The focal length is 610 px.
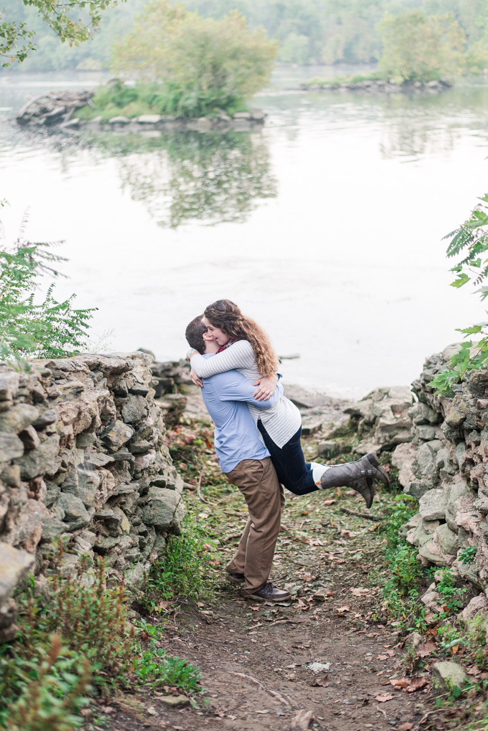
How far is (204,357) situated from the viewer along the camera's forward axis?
4117mm

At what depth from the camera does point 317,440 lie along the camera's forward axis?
293 inches

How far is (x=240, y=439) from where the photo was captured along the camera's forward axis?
4078mm

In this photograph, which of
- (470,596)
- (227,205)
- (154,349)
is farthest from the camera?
(227,205)

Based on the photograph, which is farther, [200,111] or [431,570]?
[200,111]

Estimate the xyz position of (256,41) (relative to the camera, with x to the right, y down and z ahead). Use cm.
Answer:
(88, -2273, 4247)

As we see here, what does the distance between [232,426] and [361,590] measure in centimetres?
158

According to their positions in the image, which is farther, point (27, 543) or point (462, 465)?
point (462, 465)

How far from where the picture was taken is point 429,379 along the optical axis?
17.5 ft

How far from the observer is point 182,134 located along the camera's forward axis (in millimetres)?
38875

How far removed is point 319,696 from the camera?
3.19 metres

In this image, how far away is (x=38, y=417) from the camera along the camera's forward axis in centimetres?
280

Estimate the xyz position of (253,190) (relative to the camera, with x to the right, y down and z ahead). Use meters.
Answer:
(0.37, -6.95, 24.00)

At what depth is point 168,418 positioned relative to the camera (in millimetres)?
7168

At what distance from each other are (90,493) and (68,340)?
1.27 metres

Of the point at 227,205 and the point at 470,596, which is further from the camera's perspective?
the point at 227,205

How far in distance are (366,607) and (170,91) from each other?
45385 millimetres

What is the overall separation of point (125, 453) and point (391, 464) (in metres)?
3.03

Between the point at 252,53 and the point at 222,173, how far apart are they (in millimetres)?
20800

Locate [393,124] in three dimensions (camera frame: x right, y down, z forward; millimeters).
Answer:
(9294, -14973, 37594)

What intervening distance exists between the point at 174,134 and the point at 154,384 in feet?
122

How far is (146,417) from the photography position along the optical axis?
174 inches

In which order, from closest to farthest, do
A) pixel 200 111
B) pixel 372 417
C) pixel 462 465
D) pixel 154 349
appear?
pixel 462 465 < pixel 372 417 < pixel 154 349 < pixel 200 111
